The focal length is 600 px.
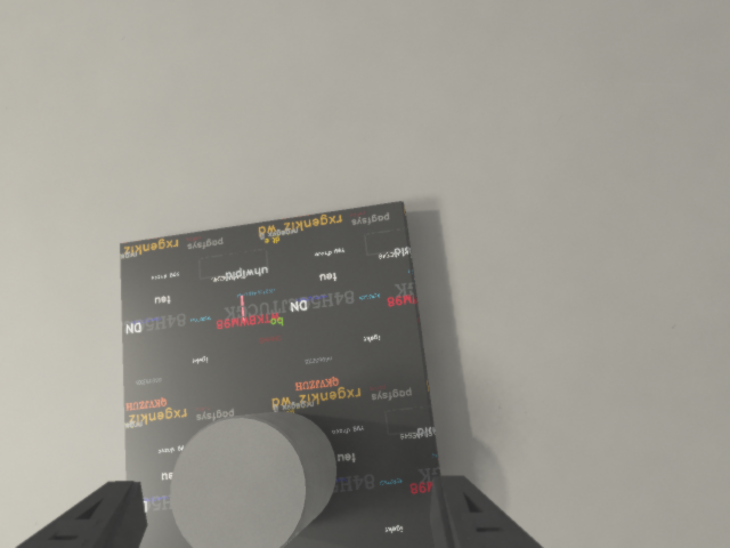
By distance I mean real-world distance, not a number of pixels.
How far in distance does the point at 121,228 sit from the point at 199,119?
0.07 metres

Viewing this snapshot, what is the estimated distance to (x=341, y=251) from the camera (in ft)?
0.93

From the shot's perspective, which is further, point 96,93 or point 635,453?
point 96,93

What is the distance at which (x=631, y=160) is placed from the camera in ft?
0.96

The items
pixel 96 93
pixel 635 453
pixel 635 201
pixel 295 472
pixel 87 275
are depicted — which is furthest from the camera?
pixel 96 93

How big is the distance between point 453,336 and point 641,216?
4.17 inches

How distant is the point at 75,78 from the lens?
13.47 inches

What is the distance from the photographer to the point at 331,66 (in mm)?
322

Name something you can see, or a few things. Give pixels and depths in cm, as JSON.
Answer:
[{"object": "book", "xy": [285, 349], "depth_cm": 27.7}, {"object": "cylinder", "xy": [252, 481], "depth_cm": 21.1}]

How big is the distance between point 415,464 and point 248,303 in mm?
106

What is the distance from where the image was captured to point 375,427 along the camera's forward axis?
0.27 m

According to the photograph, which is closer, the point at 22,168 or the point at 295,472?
the point at 295,472

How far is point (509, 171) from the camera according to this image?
298mm

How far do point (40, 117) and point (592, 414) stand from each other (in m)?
0.33

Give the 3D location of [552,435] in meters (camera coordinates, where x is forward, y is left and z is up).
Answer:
(0.271, -0.085, -0.073)

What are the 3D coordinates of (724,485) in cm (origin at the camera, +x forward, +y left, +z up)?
(25.8, -15.5, -9.1)

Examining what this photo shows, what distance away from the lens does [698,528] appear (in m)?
0.26

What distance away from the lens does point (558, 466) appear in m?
0.27
